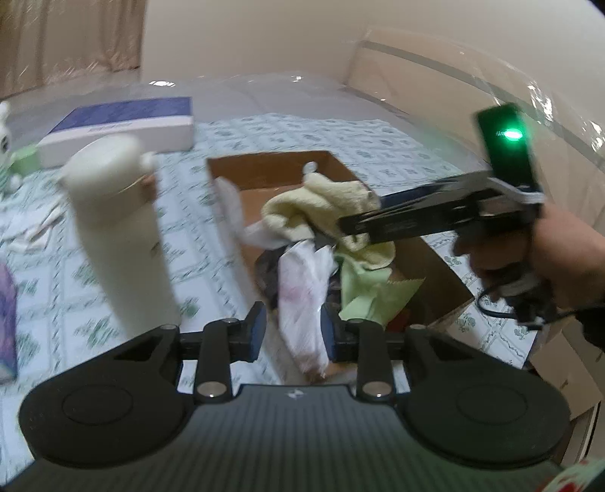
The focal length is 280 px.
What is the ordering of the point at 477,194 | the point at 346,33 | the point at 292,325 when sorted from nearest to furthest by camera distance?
1. the point at 477,194
2. the point at 292,325
3. the point at 346,33

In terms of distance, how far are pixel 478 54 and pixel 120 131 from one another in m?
1.374

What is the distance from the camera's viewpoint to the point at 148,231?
0.556 feet

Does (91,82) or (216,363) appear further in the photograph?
(91,82)

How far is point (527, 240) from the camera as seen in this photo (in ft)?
0.485

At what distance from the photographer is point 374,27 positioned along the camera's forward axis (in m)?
1.279

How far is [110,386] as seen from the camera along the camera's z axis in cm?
5.2

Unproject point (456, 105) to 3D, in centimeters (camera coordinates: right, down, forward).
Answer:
(73.0, -60.3, 101.7)

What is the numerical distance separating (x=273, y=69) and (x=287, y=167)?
114.6 cm

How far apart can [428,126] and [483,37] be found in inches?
22.03

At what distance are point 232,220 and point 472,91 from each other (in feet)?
4.072

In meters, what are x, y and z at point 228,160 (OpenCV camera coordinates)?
(-0.095, -0.114, 0.390)

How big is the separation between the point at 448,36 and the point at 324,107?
2.704 ft

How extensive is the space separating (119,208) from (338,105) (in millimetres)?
1082

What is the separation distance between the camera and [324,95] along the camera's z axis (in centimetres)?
112.7

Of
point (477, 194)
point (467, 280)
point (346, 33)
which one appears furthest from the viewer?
point (346, 33)

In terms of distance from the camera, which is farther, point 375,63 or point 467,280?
point 375,63

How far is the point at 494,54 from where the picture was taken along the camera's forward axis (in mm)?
804

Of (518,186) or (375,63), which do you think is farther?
(375,63)

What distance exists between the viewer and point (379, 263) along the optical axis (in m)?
0.307

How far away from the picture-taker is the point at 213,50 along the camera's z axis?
3.519ft

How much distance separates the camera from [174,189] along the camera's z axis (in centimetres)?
40.8

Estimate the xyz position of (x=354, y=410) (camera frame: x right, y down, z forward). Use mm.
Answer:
(13, 37, 53)
